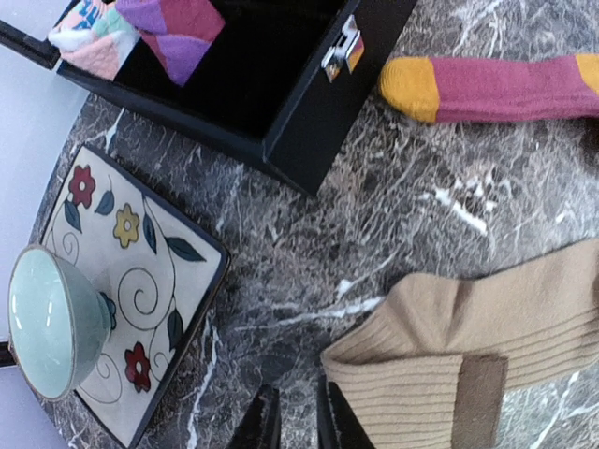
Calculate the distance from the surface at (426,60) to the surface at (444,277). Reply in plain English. The direct distance between the surface at (426,60) and the surface at (444,277) works out to 0.131 metres.
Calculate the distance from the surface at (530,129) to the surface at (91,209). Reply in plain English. The direct distance between the surface at (530,129) and the surface at (91,209) works out to 0.349 metres.
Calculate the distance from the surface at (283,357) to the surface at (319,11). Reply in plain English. The direct distance between the surface at (283,357) and the surface at (319,11) works out to 0.207 metres.
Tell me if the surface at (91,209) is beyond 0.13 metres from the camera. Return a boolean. True
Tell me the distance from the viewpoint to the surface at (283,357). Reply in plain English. The surface at (283,357) lies at roughly 0.191 metres from the camera.
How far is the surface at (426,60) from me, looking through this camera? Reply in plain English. The distance from the camera to the surface at (426,60) comes out to 0.169 metres.
